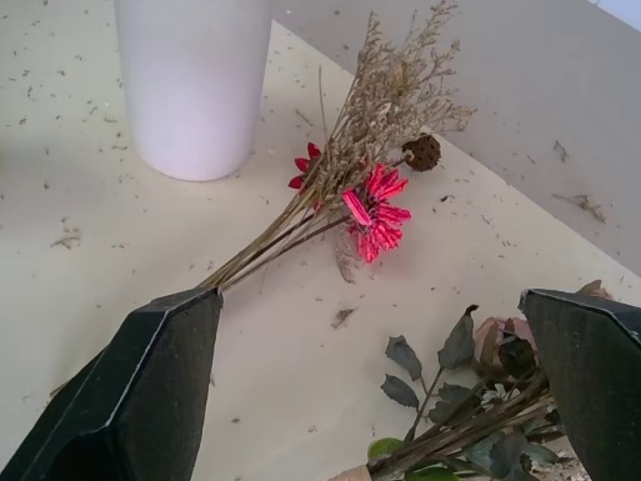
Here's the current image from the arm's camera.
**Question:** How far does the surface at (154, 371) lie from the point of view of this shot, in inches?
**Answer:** 2.7 in

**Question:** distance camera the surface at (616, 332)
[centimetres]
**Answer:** 7.2 cm

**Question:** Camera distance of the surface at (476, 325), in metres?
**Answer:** 0.296 m

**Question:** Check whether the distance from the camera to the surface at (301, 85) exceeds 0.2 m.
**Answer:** Yes

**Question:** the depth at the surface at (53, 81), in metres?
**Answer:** 0.331 m

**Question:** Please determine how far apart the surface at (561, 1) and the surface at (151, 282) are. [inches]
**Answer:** 24.2 in

